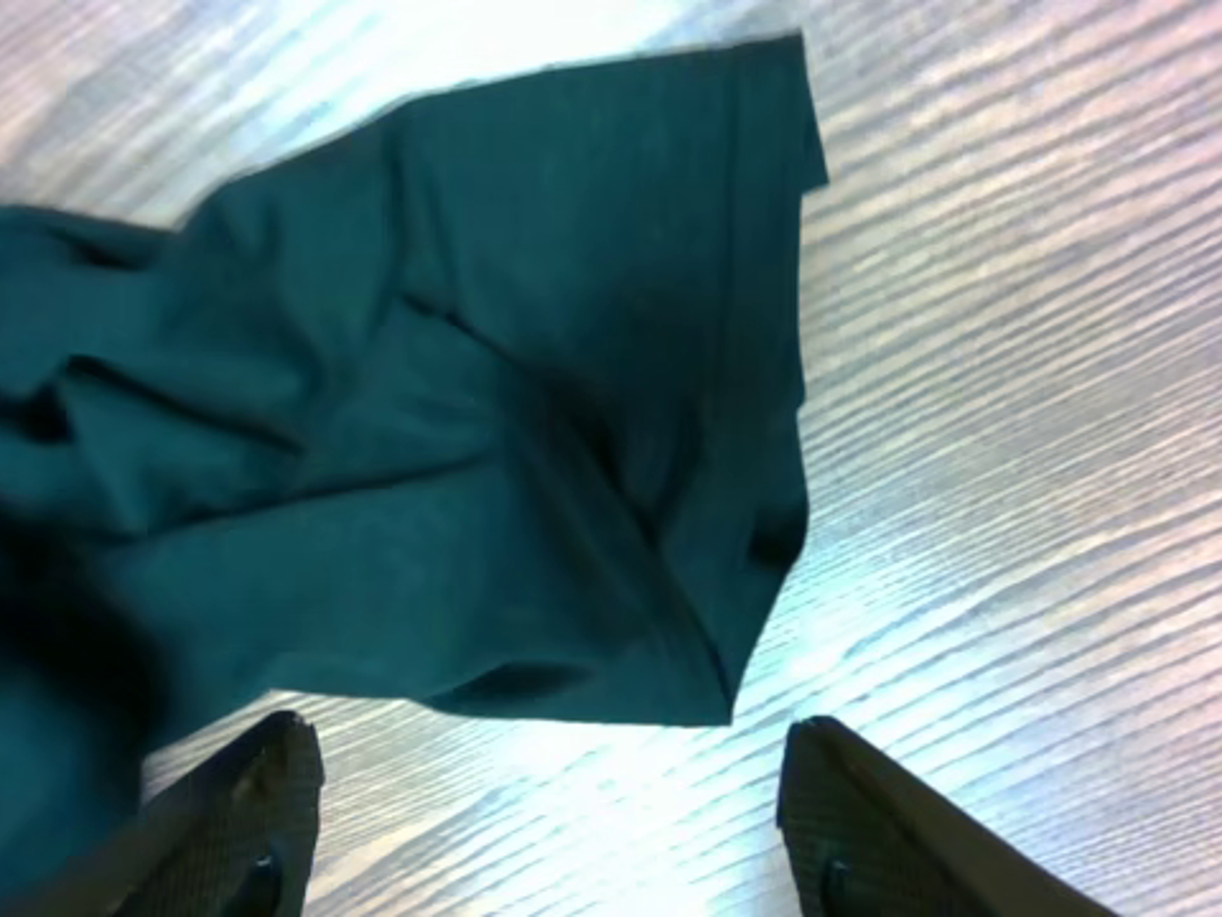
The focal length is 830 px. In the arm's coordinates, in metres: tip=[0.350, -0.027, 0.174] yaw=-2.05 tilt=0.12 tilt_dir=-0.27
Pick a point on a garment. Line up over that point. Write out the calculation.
Garment: at (347, 441)
Where the gripper would land: (565, 391)
Error right in the image ≈ -0.074 m
Error up in the image ≈ -0.018 m
Image right, in the arm's axes = (cos(yaw), sin(yaw)) = (cos(-2.05), sin(-2.05)) = (-0.461, -0.887)
Image up, in the arm's axes = (-sin(yaw), cos(yaw)) = (0.887, -0.461)
Move = error right × image right + error up × image up = -0.074 × (-0.461, -0.887) + (-0.018) × (0.887, -0.461) = (0.018, 0.074) m
Goal = tip + move = (0.350, -0.027) + (0.018, 0.074) = (0.368, 0.047) m
Length of the move = √(0.018² + 0.074²) = 0.076 m
Lined up to begin with (within 0.02 m)? 0.076 ≥ 0.02, so no
